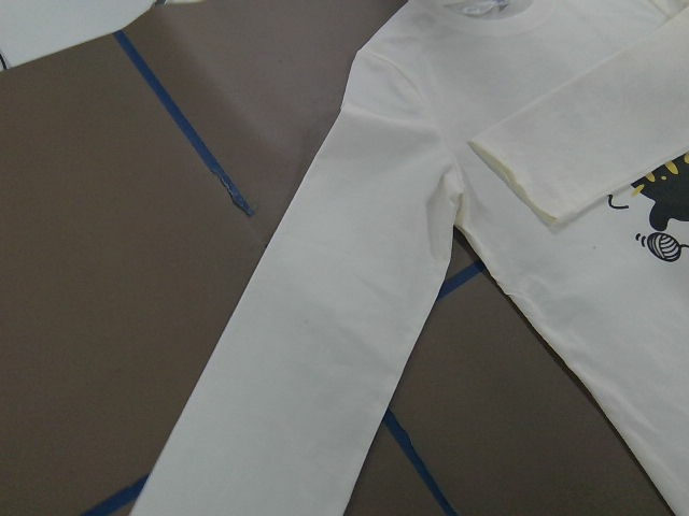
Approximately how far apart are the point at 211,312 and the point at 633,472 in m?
0.337

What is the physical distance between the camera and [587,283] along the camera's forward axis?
1.410 feet

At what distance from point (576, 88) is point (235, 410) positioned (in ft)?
1.541

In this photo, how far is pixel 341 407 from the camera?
1.196 feet

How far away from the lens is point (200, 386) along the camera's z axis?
36.1 cm

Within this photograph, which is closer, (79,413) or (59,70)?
(79,413)

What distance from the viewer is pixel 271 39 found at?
51.8 cm

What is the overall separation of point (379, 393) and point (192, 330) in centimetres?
14.8

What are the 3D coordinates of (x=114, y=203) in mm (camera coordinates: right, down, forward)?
(-192, -48, 417)

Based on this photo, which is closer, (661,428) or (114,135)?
(661,428)

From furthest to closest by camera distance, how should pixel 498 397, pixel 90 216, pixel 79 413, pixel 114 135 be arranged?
pixel 114 135 > pixel 90 216 > pixel 498 397 > pixel 79 413

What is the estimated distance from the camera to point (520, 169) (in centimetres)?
47.7

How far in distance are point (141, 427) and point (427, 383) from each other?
20.7 cm

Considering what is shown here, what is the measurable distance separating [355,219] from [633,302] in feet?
0.812

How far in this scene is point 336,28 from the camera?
1.758ft

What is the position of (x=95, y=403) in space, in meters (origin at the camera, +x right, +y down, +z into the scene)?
(-0.174, 0.100, 0.348)

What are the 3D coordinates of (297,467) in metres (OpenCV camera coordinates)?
(-0.033, 0.142, 0.344)

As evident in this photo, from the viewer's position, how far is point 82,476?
1.076 ft

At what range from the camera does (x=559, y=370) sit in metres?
0.396

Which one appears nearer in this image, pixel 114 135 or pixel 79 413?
pixel 79 413

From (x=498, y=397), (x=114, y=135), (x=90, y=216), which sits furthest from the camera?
(x=114, y=135)

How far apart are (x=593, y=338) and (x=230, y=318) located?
293 millimetres

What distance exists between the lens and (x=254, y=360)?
373 millimetres
